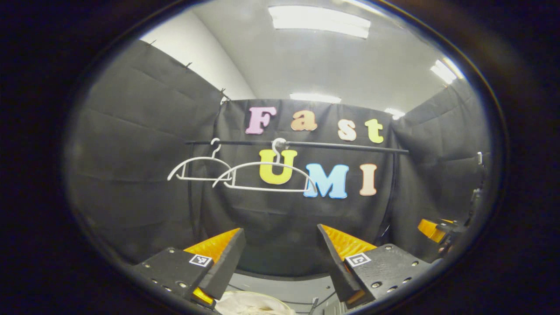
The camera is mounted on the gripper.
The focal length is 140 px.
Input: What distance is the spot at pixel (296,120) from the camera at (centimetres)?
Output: approximately 59 centimetres
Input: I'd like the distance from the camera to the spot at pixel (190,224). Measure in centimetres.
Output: approximately 53 centimetres
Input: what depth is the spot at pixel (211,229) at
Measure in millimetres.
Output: approximately 550 millimetres
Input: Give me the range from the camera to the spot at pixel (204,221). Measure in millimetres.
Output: approximately 558 millimetres
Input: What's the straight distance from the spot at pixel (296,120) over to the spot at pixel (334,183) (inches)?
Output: approximately 13 inches
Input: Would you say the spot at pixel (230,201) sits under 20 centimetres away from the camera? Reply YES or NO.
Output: NO
